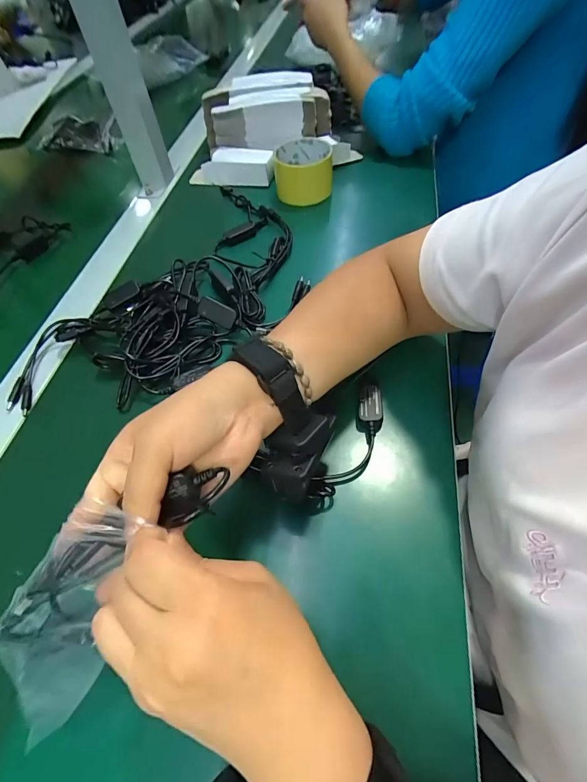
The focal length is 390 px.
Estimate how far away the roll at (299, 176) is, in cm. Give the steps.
Opposite edges: (304, 137), (304, 207)
Real span ≈ 10.0 cm
Span in the image = 207 - 137 = 70 px
Depth = focal length · real span / span in the image = 390 · 10.0 / 70 = 55.7 cm
